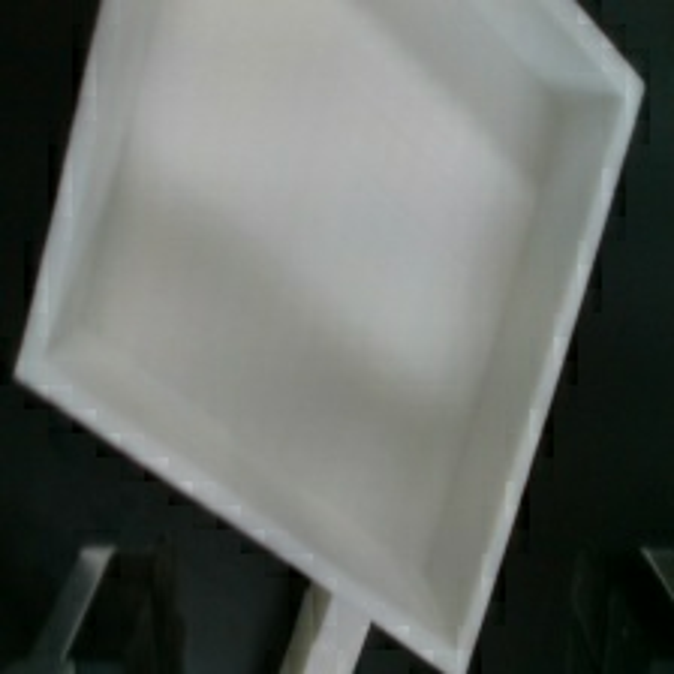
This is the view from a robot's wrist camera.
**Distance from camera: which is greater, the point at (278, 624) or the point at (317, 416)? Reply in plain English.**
Between the point at (278, 624) and the point at (317, 416), the greater distance from the camera belongs to the point at (278, 624).

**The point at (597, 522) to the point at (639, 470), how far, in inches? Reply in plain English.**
As the crow flies, the point at (597, 522) to the point at (639, 470) is 1.2 inches.

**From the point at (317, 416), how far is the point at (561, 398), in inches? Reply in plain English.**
A straight line from the point at (317, 416) to the point at (561, 398) would be 5.5 inches long.

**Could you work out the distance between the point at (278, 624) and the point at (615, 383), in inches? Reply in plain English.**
The real-world distance between the point at (278, 624) and the point at (615, 383) is approximately 7.7 inches.

